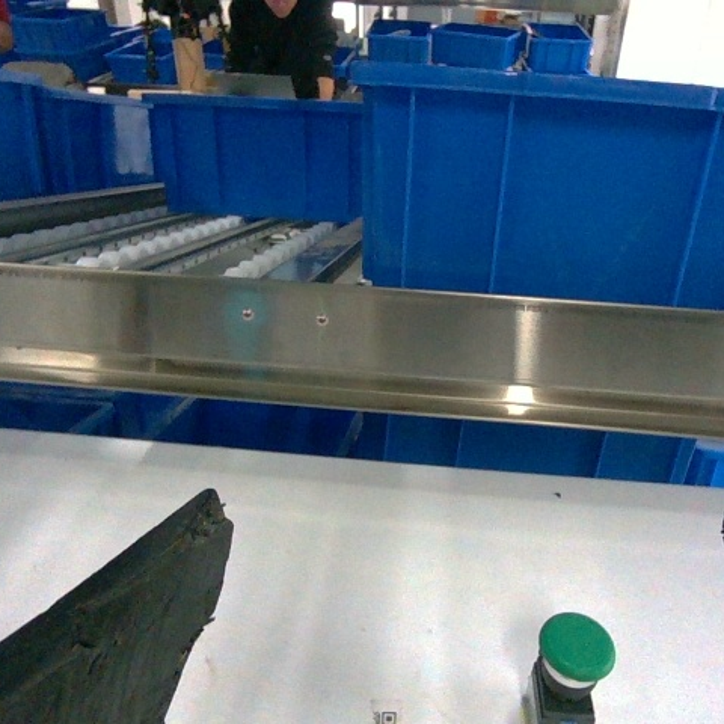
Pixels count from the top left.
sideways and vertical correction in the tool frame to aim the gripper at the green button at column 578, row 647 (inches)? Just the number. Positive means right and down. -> (2.6, 7.9)
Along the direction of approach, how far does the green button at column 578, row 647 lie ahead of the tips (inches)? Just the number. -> 4.7
